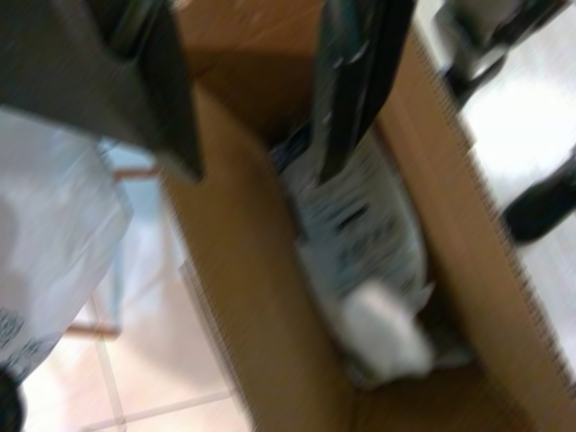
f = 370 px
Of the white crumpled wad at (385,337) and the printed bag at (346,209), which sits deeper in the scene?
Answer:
Looks like the printed bag.
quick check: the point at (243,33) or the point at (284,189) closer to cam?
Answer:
The point at (243,33) is closer to the camera.
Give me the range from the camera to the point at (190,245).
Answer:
It's 254 millimeters away.
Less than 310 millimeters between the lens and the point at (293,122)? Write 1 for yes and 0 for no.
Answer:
0
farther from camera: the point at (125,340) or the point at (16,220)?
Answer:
Farther: the point at (125,340)
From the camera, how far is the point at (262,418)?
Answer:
It's 249 millimeters away.
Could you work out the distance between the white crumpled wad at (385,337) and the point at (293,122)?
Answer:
They're about 360 millimeters apart.
